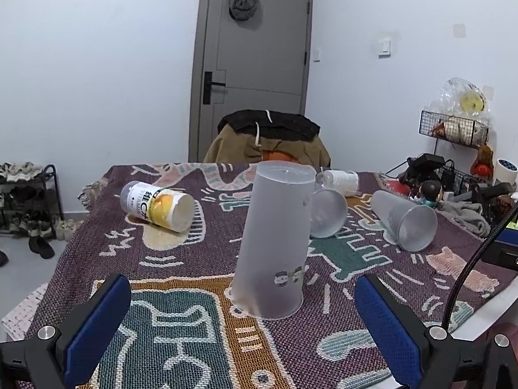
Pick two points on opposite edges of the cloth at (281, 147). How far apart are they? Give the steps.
Physical size ≈ 57.0 cm
Edge pixels: (212, 143), (327, 151)
Apparent size = sqrt((327 - 212)^2 + (151 - 143)^2) = 115 px
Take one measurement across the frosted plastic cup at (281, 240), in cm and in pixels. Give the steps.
Physical size ≈ 6.5 cm
Edge pixels: (242, 237), (308, 243)
Apparent size = sqrt((308 - 242)^2 + (243 - 237)^2) = 66 px
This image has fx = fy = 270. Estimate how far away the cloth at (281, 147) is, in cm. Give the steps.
Distance = focal length * physical size / apparent size = 270 * 57.0 / 115 = 133.8 cm
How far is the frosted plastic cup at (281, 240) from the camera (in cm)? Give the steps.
Distance = focal length * physical size / apparent size = 270 * 6.5 / 66 = 26.6 cm
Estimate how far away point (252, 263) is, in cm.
25.5
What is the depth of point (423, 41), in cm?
87.2
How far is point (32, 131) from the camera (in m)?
1.500
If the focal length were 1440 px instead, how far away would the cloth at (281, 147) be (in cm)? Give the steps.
Distance = focal length * physical size / apparent size = 1440 * 57.0 / 115 = 713.7 cm
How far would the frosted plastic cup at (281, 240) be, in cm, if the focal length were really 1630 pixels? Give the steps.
Distance = focal length * physical size / apparent size = 1630 * 6.5 / 66 = 160.5 cm
